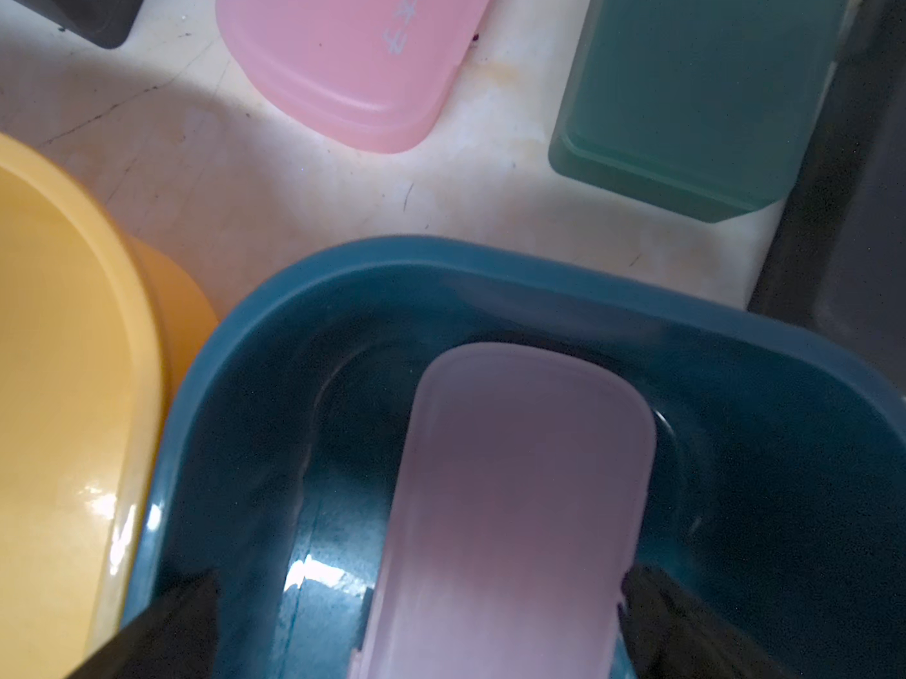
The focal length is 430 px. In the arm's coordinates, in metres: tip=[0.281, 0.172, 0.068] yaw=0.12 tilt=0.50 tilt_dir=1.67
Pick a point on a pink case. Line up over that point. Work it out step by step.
Pink case: at (483, 659)
Spot straight below the gripper: (428, 539)
Offset right in the picture ≈ 0.017 m
Offset up in the picture ≈ -0.035 m
Picture right, in the arm's axes = (cos(yaw), sin(yaw)) = (cos(0.12), sin(0.12)) = (0.993, 0.120)
Picture up, in the arm's axes = (-sin(yaw), cos(yaw)) = (-0.120, 0.993)
Move = offset right × picture right + offset up × picture up = 0.017 × (0.993, 0.120) + (-0.035) × (-0.120, 0.993) = (0.021, -0.033) m
Target = tip + move = (0.281, 0.172) + (0.021, -0.033) = (0.302, 0.139) m
Length of the move = √(0.021² + (-0.033)²) = 0.039 m
Lined up to begin with (within 0.02 m)? 0.039 ≥ 0.02, so no
